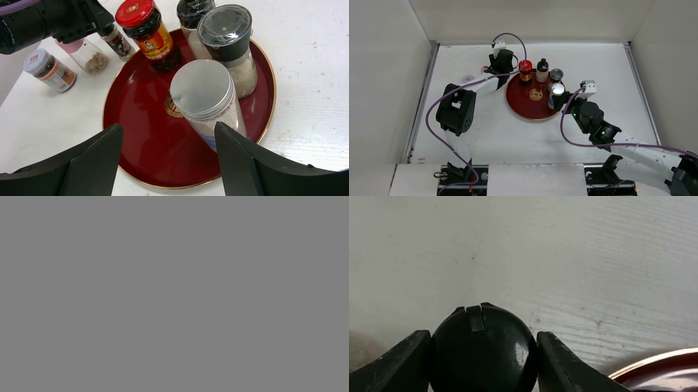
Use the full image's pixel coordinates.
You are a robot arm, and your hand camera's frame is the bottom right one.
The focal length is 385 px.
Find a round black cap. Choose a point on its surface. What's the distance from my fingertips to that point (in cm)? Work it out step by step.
Where the fingertips would meet: at (482, 341), depth ≈ 14.9 cm
Round black cap: at (483, 363), depth ≈ 13.3 cm
Ahead = object depth - fingertip depth = 13.3 - 14.9 = -1.6 cm
Right of the fingertips ≈ 0.1 cm
Down from the fingertips ≈ 0.6 cm
Distance = √(ahead² + right² + down²) = √((-1.6)² + 0.1² + 0.6²) = 1.7 cm
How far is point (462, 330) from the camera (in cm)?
13.6
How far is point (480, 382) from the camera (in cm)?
13.3
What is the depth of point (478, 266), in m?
0.251
